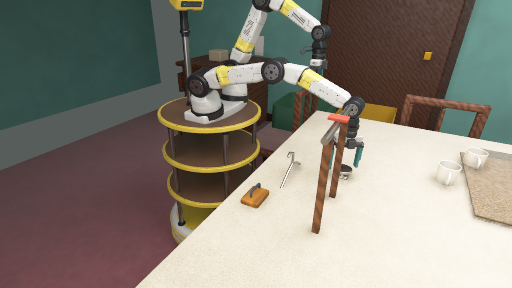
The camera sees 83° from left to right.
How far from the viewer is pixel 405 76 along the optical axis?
2914 mm

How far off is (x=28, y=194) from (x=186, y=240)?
219.6 cm

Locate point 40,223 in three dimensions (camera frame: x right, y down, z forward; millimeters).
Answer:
(-1542, 569, 2064)

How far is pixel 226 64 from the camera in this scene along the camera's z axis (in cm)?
160.6

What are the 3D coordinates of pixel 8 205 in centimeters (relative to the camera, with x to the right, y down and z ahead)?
(-191.9, 47.7, 223.6)

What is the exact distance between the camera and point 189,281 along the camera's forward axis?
0.781 metres

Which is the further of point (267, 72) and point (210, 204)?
point (210, 204)

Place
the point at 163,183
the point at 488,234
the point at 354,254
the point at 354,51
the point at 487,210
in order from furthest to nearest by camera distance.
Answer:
the point at 354,51 → the point at 163,183 → the point at 487,210 → the point at 488,234 → the point at 354,254

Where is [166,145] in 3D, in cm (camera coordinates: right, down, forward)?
(-53.3, 0.9, 171.7)

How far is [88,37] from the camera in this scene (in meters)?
4.179

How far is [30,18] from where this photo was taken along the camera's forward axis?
350.9 cm

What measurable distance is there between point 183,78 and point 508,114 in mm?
3292

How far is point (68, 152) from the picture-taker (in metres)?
3.020

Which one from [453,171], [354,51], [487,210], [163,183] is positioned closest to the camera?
[487,210]

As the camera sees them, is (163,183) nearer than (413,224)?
No

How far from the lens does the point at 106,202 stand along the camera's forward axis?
2291mm

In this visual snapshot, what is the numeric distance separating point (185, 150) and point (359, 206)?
1.006m

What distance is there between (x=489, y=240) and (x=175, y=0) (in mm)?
1573

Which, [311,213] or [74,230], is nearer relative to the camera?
[311,213]

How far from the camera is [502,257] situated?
0.876 metres

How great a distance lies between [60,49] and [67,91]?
22.33 inches

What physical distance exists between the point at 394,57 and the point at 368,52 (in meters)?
0.256

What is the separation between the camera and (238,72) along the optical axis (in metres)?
1.250
